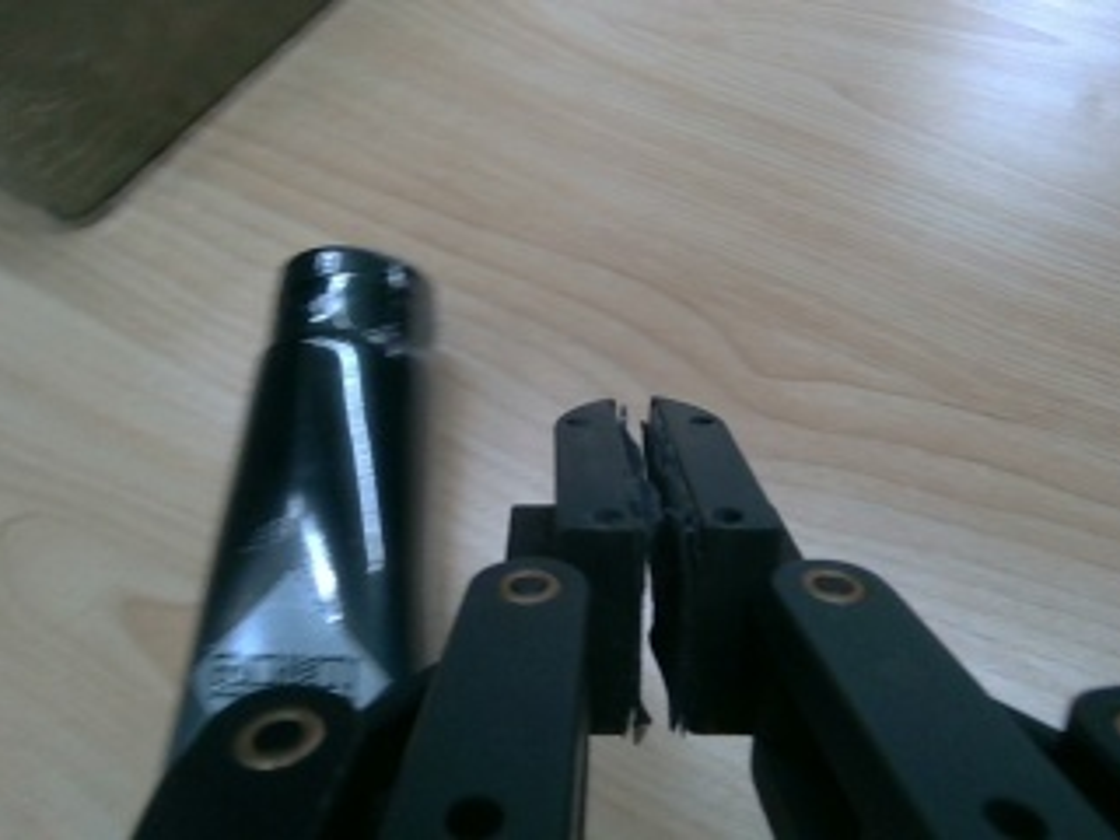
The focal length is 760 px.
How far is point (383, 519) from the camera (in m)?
0.15
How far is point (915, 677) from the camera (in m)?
0.06
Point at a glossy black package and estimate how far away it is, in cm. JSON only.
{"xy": [309, 600], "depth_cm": 14.4}
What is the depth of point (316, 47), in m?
0.27
